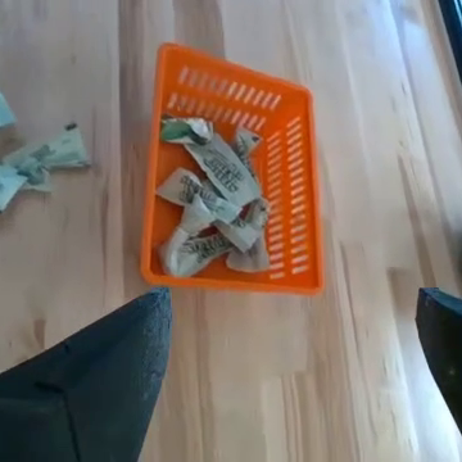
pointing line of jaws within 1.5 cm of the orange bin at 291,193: No
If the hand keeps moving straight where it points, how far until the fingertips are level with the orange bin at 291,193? 19.2 cm
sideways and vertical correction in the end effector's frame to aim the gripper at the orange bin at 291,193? Right: 1.3 cm / down: 2.3 cm
